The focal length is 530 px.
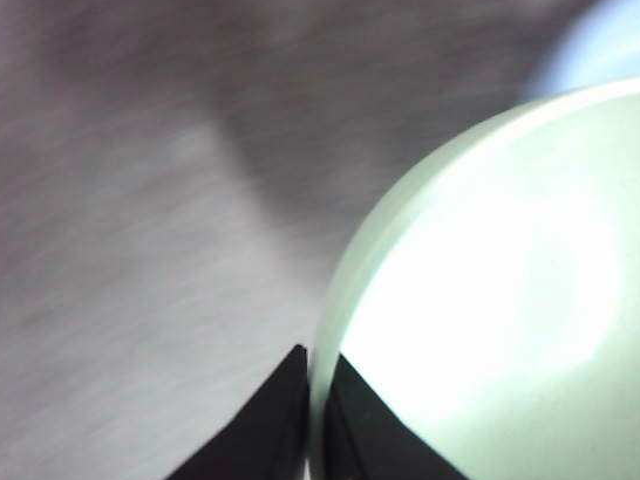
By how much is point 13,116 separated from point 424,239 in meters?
0.152

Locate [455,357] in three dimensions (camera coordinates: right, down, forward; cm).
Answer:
(4.1, 3.6, 16.4)

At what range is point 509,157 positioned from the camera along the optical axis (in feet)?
0.460

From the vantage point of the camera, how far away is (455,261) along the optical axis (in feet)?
0.516

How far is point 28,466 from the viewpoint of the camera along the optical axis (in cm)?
21.0

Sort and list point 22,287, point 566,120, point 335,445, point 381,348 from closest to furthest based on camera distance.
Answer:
point 335,445 < point 566,120 < point 381,348 < point 22,287

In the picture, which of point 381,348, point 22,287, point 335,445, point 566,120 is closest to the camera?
point 335,445

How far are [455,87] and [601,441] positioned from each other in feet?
0.465

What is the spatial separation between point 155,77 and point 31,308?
9.9 centimetres

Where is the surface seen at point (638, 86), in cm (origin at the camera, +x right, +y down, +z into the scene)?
(6.3, -3.1, 10.6)

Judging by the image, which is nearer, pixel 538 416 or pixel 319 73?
pixel 538 416

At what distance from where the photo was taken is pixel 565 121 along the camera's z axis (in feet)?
0.432

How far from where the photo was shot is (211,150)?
0.206 m

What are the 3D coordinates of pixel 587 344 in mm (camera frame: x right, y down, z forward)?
(85, 33, 170)

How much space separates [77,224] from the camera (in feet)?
0.658

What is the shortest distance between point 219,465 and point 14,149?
0.165m

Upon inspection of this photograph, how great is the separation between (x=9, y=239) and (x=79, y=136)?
46 mm

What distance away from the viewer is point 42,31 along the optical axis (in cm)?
18.9

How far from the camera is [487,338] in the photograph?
0.167m

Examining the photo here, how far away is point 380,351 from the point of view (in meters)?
0.152

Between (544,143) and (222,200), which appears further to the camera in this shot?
(222,200)

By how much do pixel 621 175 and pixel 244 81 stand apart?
5.25 inches

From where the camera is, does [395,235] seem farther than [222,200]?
No
